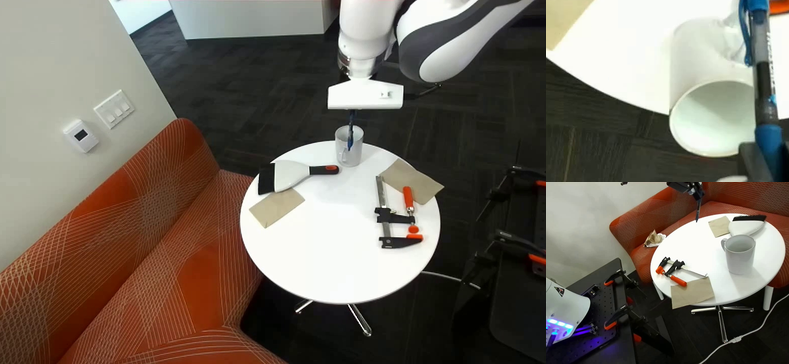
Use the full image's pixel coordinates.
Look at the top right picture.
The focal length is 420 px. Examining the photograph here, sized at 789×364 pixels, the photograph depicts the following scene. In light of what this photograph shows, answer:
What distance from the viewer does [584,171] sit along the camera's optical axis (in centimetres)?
160.5

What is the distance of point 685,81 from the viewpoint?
352 millimetres

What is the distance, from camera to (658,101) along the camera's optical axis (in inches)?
19.79

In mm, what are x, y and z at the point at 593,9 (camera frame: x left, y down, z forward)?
(72, -80, 427)

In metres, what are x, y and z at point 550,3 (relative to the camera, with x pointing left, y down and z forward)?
(0.112, -0.084, 0.419)

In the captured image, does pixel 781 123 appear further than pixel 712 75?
Yes

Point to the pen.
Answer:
(762, 42)

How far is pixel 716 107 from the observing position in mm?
381

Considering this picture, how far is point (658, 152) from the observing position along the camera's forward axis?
61.63 inches

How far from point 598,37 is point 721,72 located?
161 mm

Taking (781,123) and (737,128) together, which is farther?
(781,123)

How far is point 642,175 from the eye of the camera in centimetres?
163.5

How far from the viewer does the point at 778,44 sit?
467 mm

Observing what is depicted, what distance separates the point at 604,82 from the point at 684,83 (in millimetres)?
157

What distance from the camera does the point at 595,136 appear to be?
1.502 meters

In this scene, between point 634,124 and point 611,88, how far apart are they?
3.273 feet

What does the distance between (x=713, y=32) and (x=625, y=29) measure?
0.095 m
